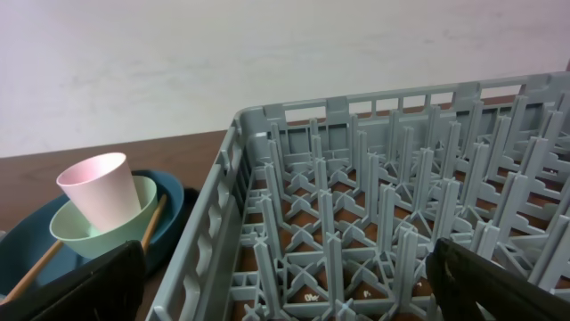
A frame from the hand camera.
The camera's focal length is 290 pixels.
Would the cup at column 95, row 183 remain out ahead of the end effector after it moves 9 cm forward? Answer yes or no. yes
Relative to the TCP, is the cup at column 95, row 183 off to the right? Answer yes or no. no
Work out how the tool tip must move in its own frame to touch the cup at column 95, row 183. 20.5 cm to the left; 8.2 cm down; 20.0 cm forward
